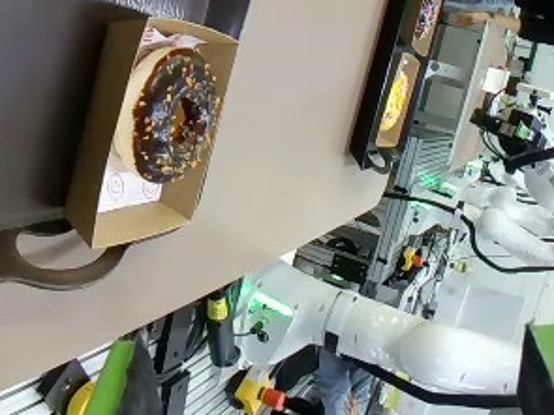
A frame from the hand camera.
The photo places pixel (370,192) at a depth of 118.0 centimetres.
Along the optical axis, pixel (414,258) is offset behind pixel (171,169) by 245.1 centimetres.
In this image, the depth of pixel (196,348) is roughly 106.2 centimetres.
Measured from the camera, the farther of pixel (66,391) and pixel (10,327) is pixel (66,391).
